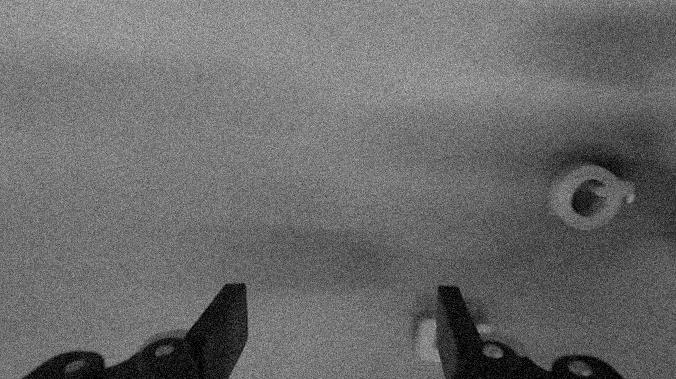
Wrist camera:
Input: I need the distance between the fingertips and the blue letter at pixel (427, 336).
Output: About 7.1 cm.
